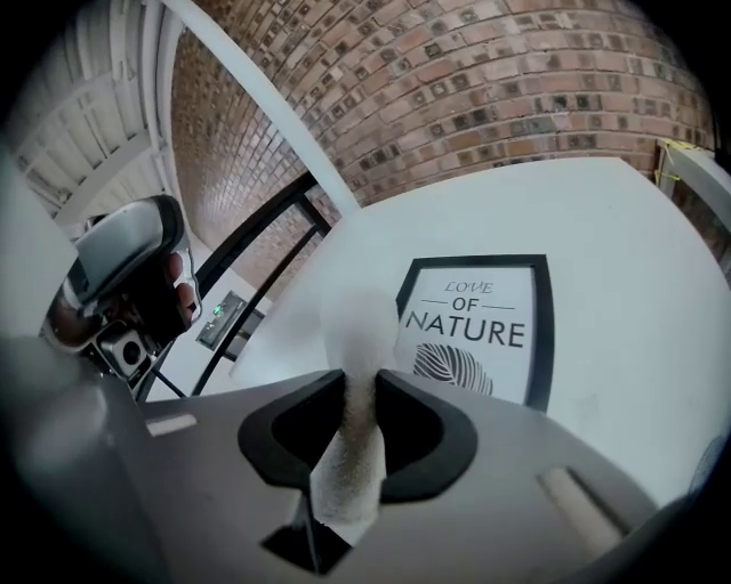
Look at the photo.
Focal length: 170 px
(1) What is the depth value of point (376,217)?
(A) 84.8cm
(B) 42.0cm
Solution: (B) 42.0cm
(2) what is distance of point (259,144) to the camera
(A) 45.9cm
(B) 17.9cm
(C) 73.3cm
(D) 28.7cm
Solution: (C) 73.3cm
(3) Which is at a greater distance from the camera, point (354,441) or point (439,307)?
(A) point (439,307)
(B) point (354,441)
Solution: (A) point (439,307)
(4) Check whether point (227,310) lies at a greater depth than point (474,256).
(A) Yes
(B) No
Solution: (A) Yes
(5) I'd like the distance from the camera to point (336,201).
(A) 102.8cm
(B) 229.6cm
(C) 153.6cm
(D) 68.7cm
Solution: (D) 68.7cm
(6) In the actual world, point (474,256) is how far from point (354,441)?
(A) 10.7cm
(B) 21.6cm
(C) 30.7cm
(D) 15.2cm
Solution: (B) 21.6cm
